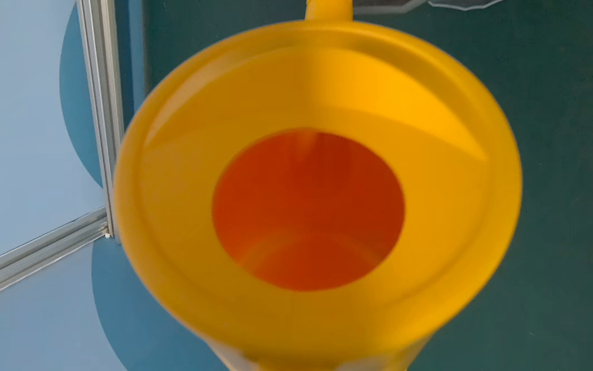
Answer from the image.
Which is closest to the camera between the point at (452, 312) and the point at (51, 9)?
The point at (452, 312)
How far away does the point at (43, 298) sit from the point where this was shot, in cm?
59.6 centimeters
How far does the camera sit from the point at (71, 266), in cm?
64.0 centimeters
